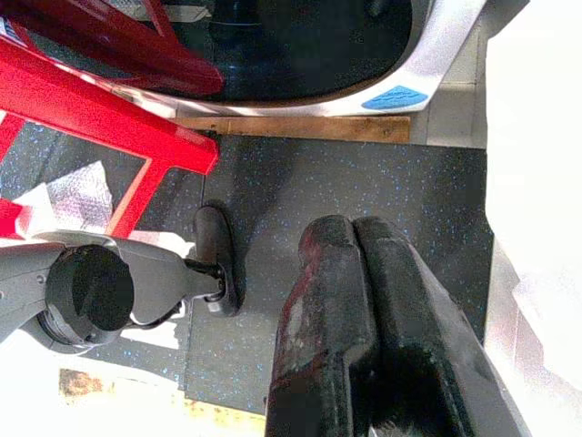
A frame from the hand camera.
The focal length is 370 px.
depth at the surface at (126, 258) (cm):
35.4
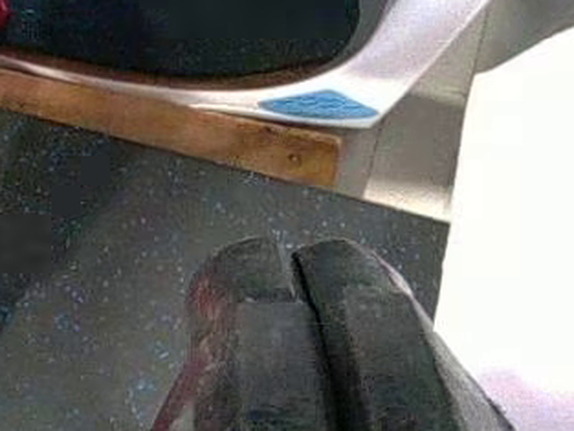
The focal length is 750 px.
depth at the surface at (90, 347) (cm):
64.2
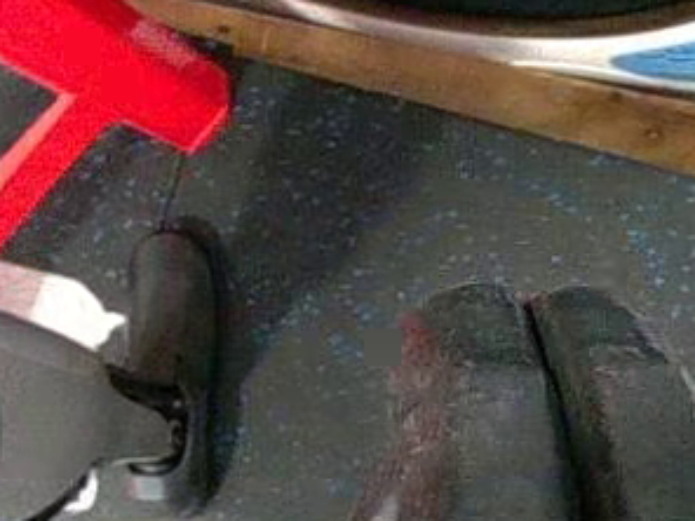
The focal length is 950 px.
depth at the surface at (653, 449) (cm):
6.3
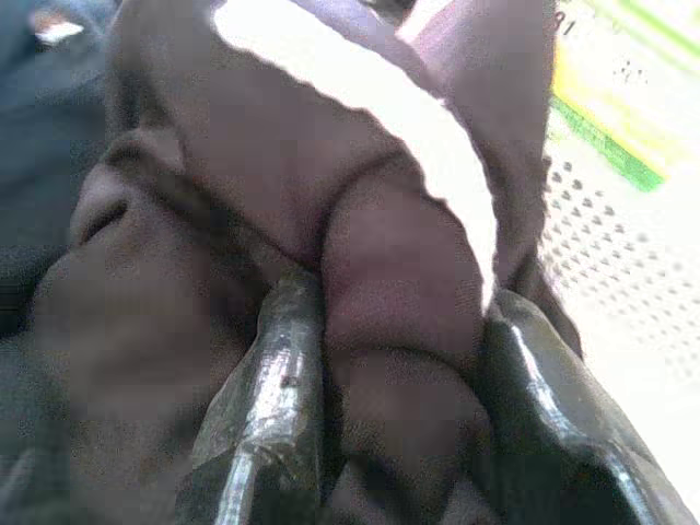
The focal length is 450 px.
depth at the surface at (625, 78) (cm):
12.9
